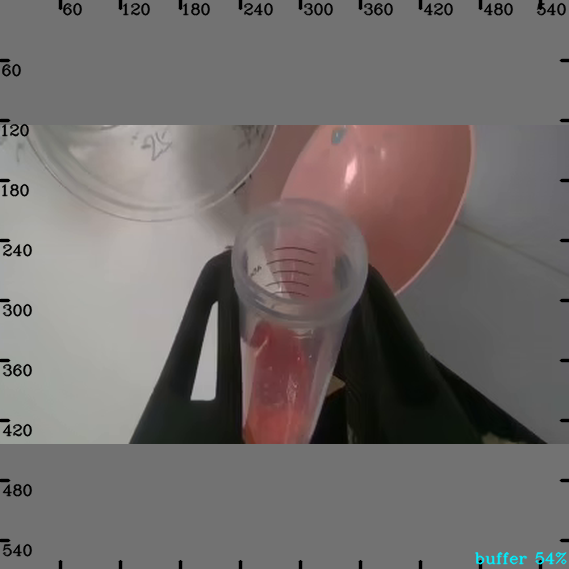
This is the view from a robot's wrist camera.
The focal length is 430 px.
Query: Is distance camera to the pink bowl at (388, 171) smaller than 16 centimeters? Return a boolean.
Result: False
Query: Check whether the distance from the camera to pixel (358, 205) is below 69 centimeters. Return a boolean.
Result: True
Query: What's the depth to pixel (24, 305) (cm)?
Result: Roughly 23.1 centimeters.
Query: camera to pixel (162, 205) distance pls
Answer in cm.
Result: Roughly 24.9 centimeters.
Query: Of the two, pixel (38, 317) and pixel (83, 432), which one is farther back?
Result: Pixel (83, 432).
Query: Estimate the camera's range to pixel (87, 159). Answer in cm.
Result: Roughly 21.3 centimeters.
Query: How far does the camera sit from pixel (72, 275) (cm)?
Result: Roughly 23.9 centimeters.
